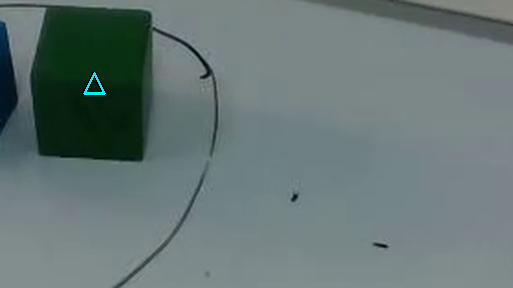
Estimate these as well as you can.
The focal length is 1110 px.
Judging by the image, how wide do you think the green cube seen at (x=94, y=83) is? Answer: About 5.1 cm, judging by the image.
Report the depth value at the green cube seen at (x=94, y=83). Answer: Roughly 47.4 cm from the viewpoint.
